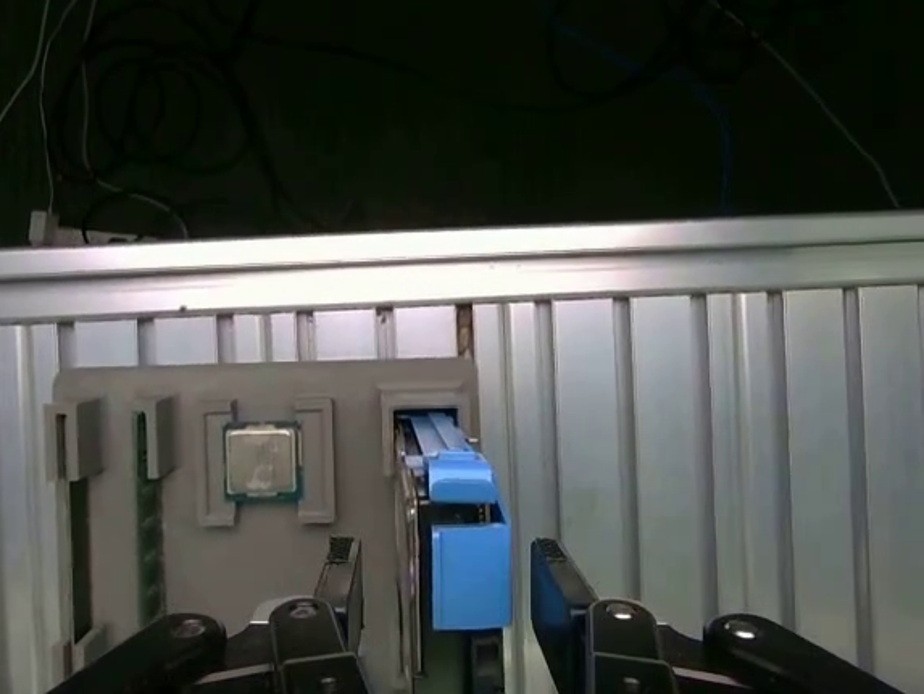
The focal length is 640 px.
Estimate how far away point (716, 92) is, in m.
1.140
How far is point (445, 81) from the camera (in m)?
1.124
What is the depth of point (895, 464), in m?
0.321
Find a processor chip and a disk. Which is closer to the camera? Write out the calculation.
Processor chip: pixel (262, 460), depth: about 29.4 cm
Disk: pixel (468, 560), depth: about 15.9 cm
Depths: 15.9 < 29.4
Closer to the camera: disk
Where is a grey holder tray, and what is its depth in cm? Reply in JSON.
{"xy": [350, 384], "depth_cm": 30.7}
